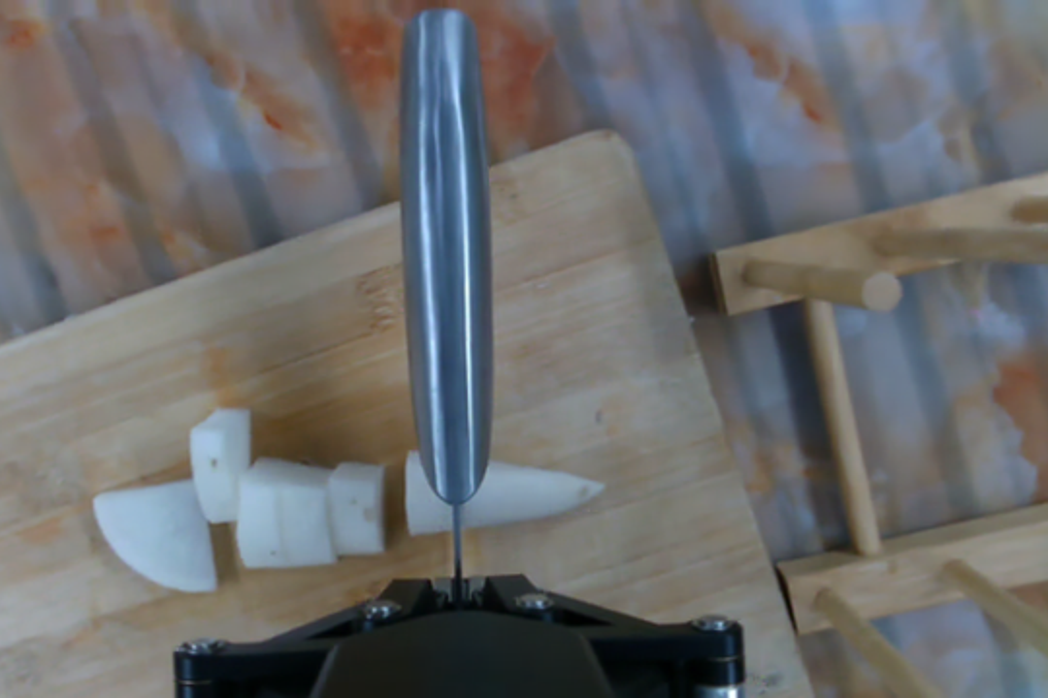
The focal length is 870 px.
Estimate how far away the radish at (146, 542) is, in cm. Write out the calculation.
True size ≈ 3.2 cm
Edges: (111, 548), (209, 534)
Size in pixels = √((209 − 111)² + (548 − 534)²) = 99 px
Distance from the camera = focal length × true size ÷ size in pixels = 870 × 3.2 ÷ 99 = 28.1 cm
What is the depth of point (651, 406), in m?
0.294
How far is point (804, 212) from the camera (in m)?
0.302
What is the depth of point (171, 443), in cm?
30.0
